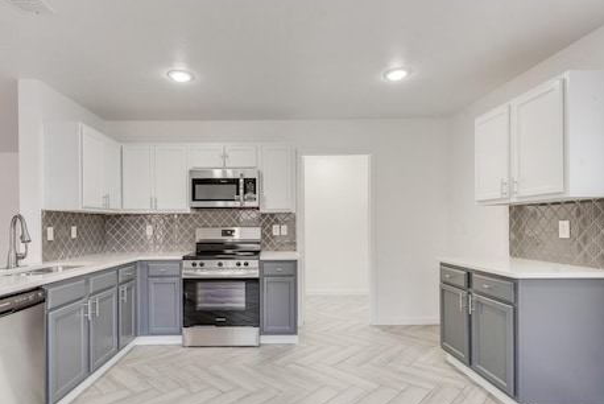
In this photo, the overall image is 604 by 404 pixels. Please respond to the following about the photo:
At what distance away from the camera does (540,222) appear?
297 centimetres

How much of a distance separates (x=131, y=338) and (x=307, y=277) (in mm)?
3297

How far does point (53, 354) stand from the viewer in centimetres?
211

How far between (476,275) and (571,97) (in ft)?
4.18

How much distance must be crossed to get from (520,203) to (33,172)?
404 cm

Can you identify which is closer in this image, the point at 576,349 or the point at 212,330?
the point at 576,349

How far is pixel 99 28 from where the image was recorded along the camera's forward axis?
2222 millimetres

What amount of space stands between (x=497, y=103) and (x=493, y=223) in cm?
114

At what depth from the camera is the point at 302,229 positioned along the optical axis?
437 cm

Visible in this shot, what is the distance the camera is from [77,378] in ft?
7.66

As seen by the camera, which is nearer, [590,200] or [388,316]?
[590,200]

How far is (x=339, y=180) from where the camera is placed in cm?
627

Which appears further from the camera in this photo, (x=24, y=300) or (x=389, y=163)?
(x=389, y=163)

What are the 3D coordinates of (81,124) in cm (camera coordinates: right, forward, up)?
(-197, 305, 68)

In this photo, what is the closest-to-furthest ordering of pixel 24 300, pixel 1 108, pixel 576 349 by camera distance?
pixel 24 300 < pixel 576 349 < pixel 1 108

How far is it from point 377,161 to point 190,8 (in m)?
2.89

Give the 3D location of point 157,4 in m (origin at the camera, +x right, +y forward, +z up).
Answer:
(-0.82, 2.01, 1.10)

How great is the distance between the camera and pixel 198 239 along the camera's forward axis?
13.6ft

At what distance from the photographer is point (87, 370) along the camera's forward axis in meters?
2.48

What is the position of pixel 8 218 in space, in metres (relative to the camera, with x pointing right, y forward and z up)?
(-5.05, 5.68, -0.29)

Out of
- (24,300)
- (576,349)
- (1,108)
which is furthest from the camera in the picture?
(1,108)

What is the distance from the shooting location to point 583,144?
233 cm

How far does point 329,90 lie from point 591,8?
1842 mm
